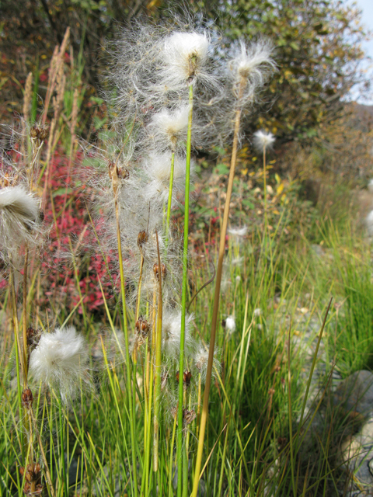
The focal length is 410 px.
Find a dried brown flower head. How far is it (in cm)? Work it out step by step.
Pixel: (32, 479)
Edges: (31, 463), (33, 495)
Size in the image = √((33 − 31)² + (495 − 463)²) = 32 px
True size ≈ 2.4 cm
Distance = focal length × true size ÷ size in the image = 410 × 2.4 ÷ 32 = 30.8 cm
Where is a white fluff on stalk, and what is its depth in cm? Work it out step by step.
Pixel: (61, 361)
Edges: (58, 328), (64, 401)
Size in the image = √((64 − 58)² + (401 − 328)²) = 73 px
True size ≈ 6.5 cm
Distance = focal length × true size ÷ size in the image = 410 × 6.5 ÷ 73 = 36.5 cm
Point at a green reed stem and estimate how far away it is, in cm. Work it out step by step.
Pixel: (183, 302)
Edges: (177, 495), (189, 85)
Size in the image = √((189 − 177)² + (495 − 85)²) = 410 px
True size ≈ 29.6 cm
Distance = focal length × true size ÷ size in the image = 410 × 29.6 ÷ 410 = 29.6 cm
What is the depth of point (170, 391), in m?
0.335
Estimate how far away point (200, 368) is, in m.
0.372
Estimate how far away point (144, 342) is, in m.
0.309
